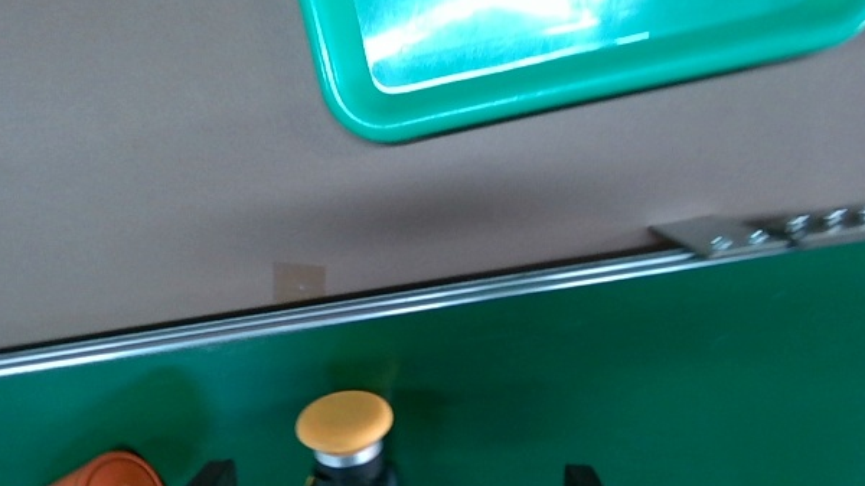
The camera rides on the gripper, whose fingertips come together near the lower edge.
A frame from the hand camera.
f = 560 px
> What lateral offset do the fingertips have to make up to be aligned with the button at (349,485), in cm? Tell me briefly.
Close to 2.6 centimetres to the left.
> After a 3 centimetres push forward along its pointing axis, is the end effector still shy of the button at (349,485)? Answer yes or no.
yes
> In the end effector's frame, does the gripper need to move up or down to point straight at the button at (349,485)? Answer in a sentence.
Move down.
